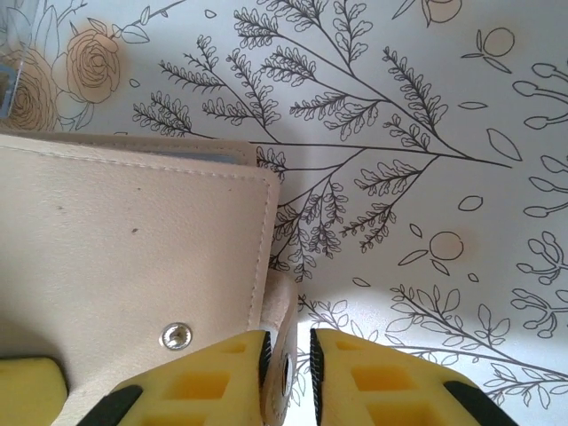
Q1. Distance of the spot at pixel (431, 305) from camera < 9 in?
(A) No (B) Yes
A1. B

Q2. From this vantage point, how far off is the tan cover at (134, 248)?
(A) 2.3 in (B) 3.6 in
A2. B

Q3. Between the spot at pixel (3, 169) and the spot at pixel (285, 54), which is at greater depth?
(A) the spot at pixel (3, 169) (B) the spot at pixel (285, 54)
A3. B

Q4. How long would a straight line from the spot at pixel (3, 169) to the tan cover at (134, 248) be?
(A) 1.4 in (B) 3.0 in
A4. A

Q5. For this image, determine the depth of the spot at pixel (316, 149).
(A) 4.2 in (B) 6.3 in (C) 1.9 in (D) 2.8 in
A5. A

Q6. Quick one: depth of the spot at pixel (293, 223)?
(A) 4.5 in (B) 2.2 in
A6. A

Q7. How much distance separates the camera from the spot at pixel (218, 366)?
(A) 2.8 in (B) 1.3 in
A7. A

